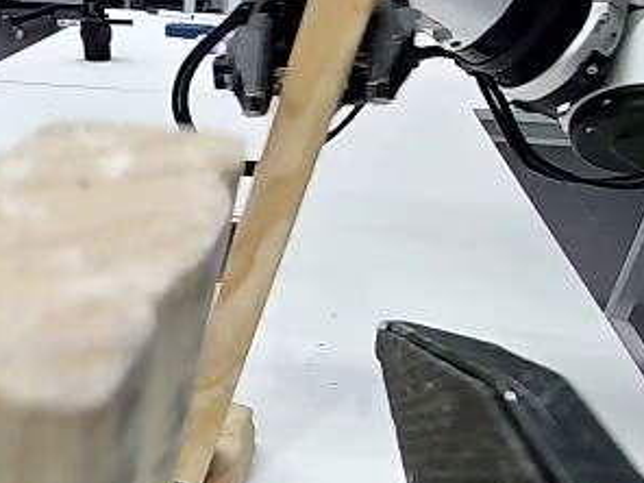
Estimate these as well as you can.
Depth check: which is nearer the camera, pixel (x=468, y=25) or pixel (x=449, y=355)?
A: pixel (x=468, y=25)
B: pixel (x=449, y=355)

B

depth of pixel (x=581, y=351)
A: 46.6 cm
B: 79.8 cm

A

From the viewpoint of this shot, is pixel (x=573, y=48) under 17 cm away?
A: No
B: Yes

A

